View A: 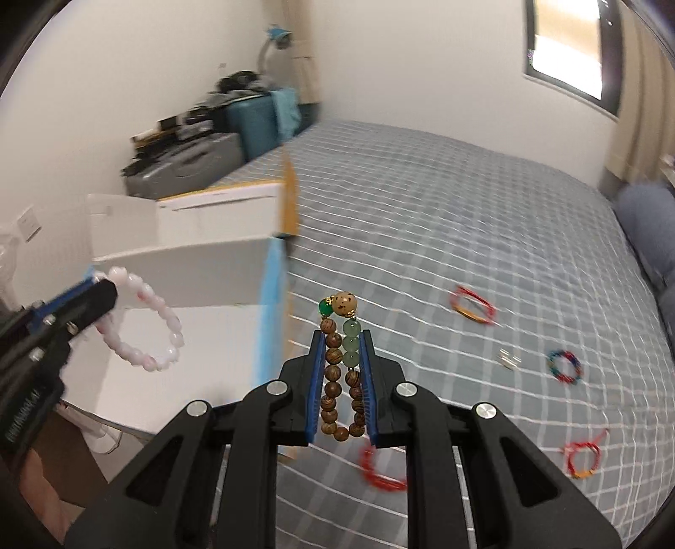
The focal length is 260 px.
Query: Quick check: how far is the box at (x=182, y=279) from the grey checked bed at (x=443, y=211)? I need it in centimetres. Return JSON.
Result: {"estimate_cm": 59.3}
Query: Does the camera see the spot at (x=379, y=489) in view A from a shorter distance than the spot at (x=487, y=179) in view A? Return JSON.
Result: {"estimate": true}
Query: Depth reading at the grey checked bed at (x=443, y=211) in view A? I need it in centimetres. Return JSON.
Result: {"estimate_cm": 61.6}
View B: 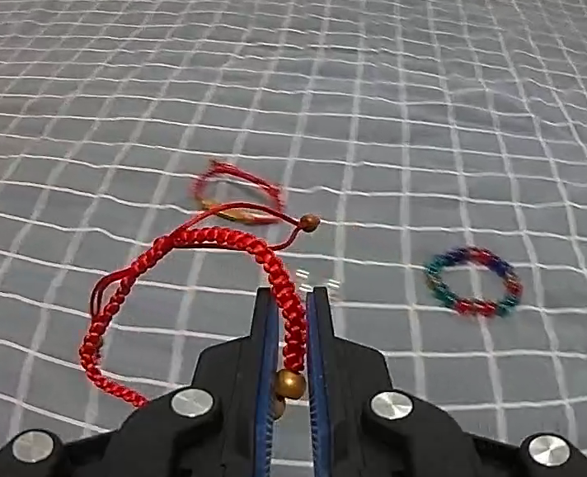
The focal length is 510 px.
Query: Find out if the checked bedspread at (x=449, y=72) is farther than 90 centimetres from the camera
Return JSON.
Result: {"estimate": false}
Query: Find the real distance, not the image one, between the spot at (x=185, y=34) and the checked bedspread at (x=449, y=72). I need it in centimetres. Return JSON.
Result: {"estimate_cm": 33.6}
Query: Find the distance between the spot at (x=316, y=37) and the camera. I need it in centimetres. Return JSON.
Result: {"estimate_cm": 60.0}
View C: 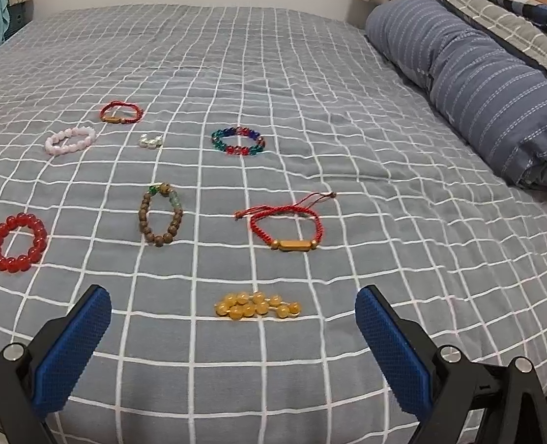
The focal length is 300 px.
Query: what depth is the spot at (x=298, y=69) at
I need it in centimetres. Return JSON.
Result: {"estimate_cm": 68.7}
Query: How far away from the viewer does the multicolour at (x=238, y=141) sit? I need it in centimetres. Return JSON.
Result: {"estimate_cm": 38.9}
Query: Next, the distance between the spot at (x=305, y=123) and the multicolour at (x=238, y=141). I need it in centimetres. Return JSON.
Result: {"estimate_cm": 12.9}
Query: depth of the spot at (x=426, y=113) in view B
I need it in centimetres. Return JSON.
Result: {"estimate_cm": 49.9}
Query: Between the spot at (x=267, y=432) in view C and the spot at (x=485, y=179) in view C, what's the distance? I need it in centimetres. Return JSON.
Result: {"estimate_cm": 49.1}
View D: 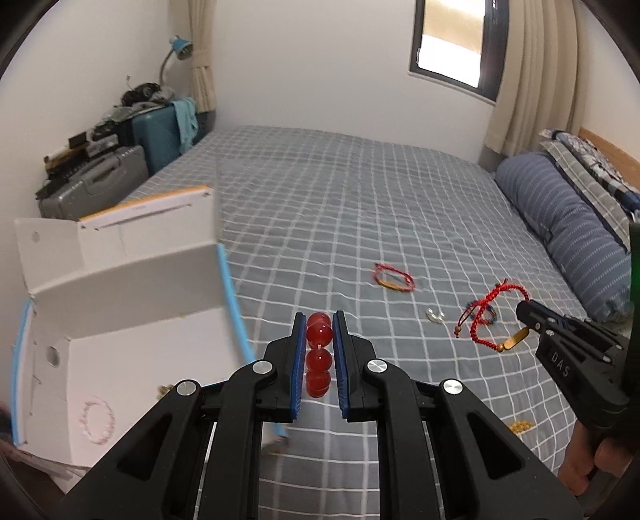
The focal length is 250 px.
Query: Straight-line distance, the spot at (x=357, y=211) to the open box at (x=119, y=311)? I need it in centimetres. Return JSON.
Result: {"estimate_cm": 58.7}
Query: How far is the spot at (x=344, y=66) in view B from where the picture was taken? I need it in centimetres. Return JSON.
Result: {"estimate_cm": 55.6}
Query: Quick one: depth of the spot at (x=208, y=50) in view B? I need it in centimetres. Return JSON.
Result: {"estimate_cm": 57.2}
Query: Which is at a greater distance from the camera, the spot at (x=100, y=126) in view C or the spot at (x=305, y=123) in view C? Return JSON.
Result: {"estimate": "spot at (x=305, y=123) in view C"}
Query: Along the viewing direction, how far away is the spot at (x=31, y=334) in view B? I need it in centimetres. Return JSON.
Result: {"estimate_cm": 30.9}
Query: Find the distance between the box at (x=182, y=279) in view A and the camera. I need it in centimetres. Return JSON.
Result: {"estimate_cm": 32.9}
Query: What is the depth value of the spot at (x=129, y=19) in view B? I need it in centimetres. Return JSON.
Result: {"estimate_cm": 63.7}
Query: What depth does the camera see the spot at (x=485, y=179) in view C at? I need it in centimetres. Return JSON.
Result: {"estimate_cm": 42.1}
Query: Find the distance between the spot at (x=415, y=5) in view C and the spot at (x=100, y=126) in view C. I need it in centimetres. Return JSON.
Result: {"estimate_cm": 93.3}
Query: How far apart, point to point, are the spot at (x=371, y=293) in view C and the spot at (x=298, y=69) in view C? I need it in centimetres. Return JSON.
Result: {"estimate_cm": 70.7}
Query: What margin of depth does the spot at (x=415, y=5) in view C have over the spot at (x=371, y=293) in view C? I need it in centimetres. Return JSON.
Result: {"estimate_cm": 57.4}
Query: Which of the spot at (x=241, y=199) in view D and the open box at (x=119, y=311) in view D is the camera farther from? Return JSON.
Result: {"estimate": "spot at (x=241, y=199) in view D"}
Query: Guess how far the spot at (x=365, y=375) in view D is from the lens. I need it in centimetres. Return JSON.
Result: {"estimate_cm": 7.4}
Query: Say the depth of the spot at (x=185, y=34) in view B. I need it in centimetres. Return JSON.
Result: {"estimate_cm": 60.3}
